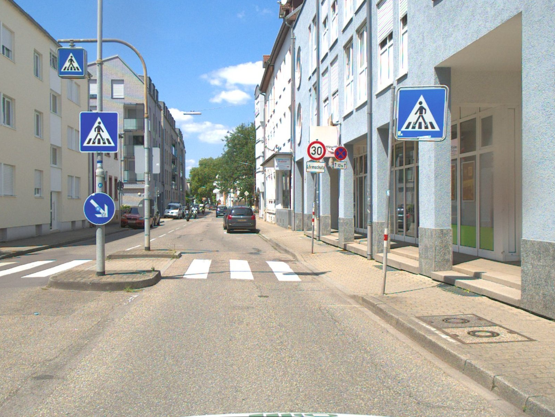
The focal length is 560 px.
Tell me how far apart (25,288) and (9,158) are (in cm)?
1518

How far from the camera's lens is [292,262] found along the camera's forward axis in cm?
1588

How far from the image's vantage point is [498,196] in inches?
462

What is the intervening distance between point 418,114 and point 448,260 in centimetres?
330

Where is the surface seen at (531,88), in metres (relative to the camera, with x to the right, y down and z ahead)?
(3.42, -1.54, 7.64)

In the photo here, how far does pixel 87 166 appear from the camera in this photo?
36.7 meters

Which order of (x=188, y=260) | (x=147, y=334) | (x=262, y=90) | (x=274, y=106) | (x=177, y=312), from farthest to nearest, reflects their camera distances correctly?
(x=262, y=90)
(x=274, y=106)
(x=188, y=260)
(x=177, y=312)
(x=147, y=334)

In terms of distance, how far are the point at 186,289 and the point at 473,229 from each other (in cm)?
675

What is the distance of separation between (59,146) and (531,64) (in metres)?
27.6

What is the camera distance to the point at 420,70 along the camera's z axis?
11777 millimetres

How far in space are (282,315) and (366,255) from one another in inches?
328

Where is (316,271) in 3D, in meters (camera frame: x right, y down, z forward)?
(0.96, 1.46, 13.75)

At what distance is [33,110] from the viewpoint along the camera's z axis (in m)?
26.2

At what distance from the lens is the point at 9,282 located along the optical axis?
10963 mm

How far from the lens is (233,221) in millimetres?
31617

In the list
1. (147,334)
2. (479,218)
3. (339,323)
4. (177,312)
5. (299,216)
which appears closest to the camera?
(147,334)

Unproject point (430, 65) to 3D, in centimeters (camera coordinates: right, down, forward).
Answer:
(306, -272, 1125)

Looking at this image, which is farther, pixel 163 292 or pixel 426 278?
pixel 426 278

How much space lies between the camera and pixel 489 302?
831 centimetres

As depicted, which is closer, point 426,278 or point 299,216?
point 426,278

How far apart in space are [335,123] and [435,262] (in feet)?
29.9

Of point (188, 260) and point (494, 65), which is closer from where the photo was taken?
point (494, 65)

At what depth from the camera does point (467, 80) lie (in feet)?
37.0
